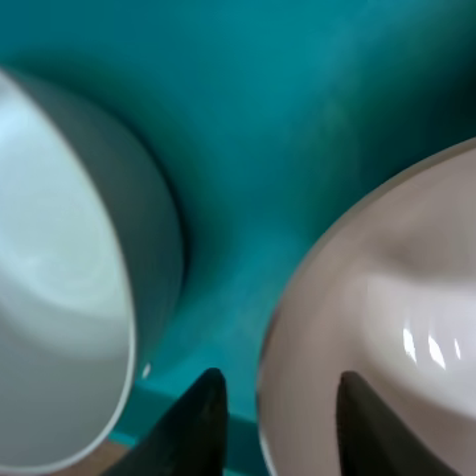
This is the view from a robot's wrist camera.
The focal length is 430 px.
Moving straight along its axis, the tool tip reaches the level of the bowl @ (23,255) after 6.8 cm.
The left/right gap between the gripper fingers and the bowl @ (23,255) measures 9.5 cm to the left.
